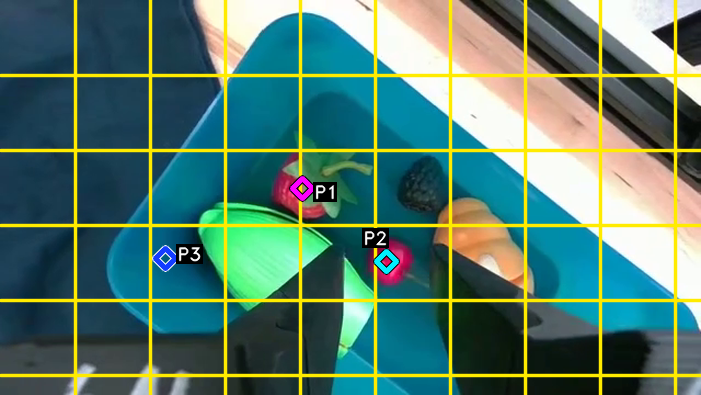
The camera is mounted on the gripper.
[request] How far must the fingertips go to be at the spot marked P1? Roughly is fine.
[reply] approx. 6 cm
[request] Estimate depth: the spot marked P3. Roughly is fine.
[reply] approx. 15 cm
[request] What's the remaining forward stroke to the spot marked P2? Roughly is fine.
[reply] approx. 6 cm
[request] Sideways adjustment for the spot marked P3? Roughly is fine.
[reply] 9 cm left
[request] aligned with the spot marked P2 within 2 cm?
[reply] no
